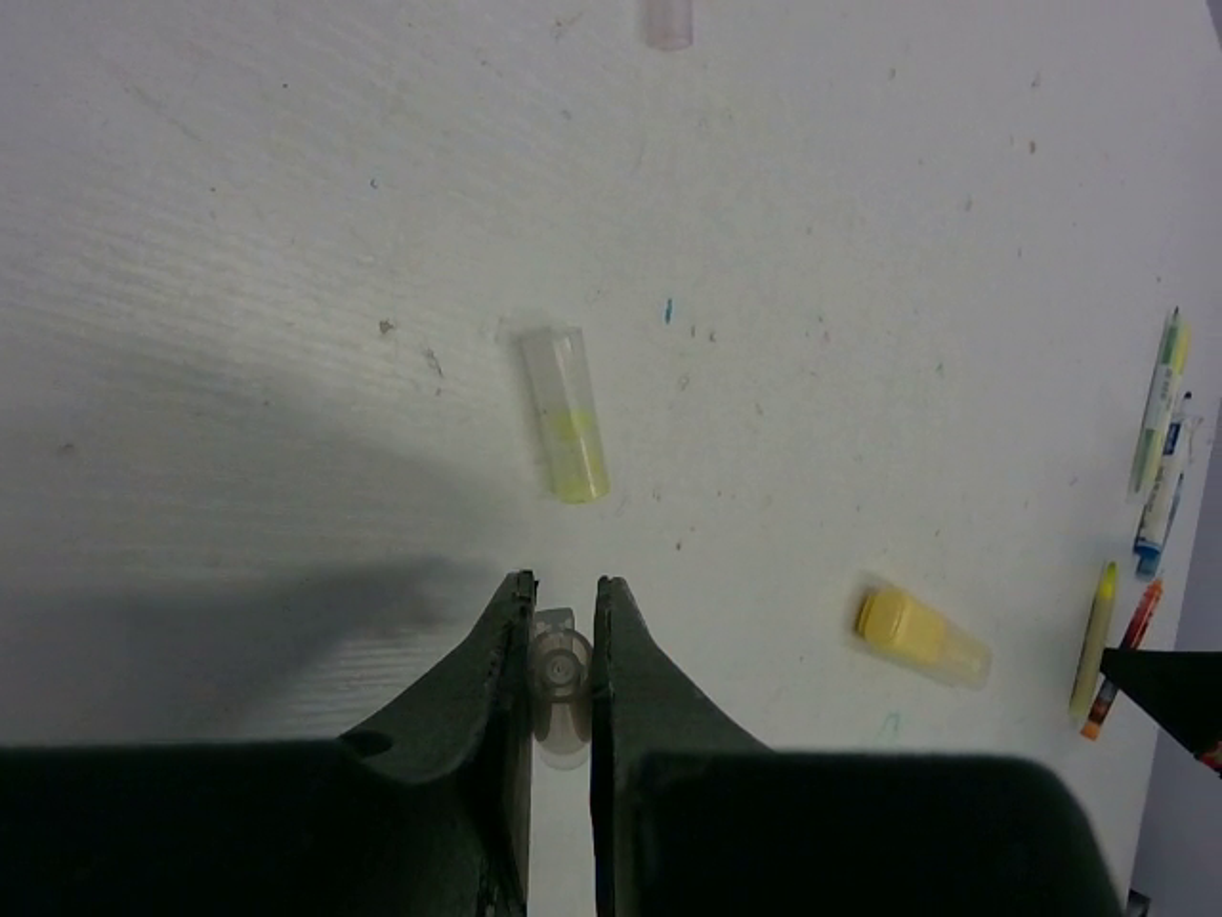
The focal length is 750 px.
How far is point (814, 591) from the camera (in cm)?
25.8
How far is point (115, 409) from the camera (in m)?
0.12
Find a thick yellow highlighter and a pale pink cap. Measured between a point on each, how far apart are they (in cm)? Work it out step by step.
Thick yellow highlighter: pixel (902, 629), depth ≈ 26.6 cm
Pale pink cap: pixel (663, 37), depth ≈ 18.0 cm
Gap across the image ≈ 18.7 cm
Depth gap = 26.6 − 18.0 = 8.6 cm
Total distance = √(gap across the image² + depth gap²) = √(18.7² + 8.6²) = 20.6 cm
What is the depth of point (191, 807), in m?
0.03
